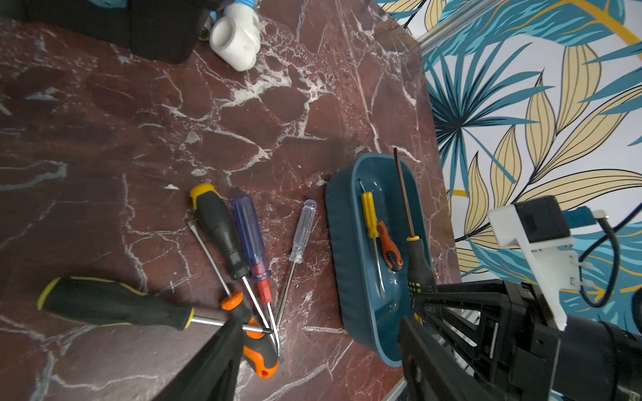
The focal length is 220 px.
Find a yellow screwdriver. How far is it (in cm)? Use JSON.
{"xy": [366, 196], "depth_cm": 35.2}
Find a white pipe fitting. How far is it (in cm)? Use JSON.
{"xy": [235, 35], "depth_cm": 21.2}
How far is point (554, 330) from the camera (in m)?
0.153
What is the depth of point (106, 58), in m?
0.182
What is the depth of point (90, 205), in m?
0.163
